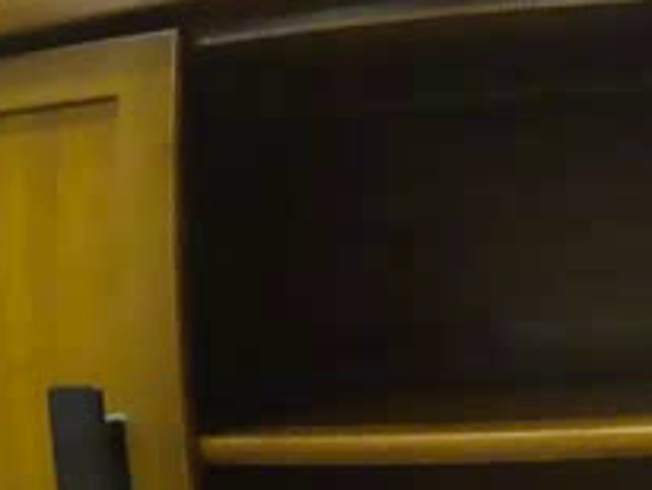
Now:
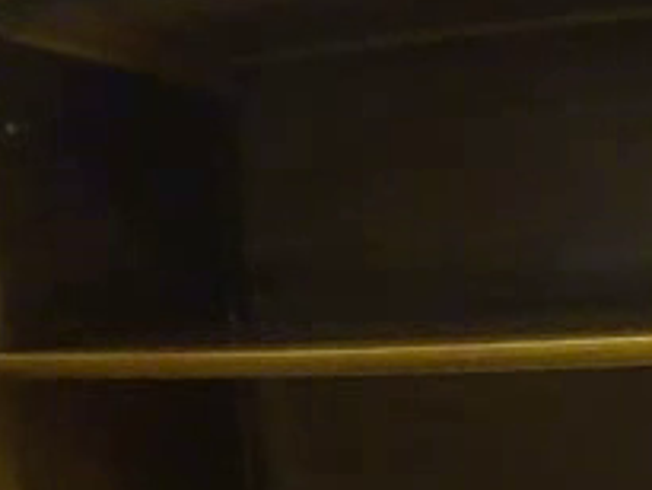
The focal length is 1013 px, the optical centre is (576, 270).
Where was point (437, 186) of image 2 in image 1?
[301, 258]
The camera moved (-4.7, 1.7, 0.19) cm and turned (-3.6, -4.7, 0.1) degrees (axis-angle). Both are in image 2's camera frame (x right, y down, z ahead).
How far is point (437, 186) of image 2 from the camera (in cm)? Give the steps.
Same point in image 1: (301, 258)
Lens distortion: too large to triangulate
Depth by eye: about 87.6 cm
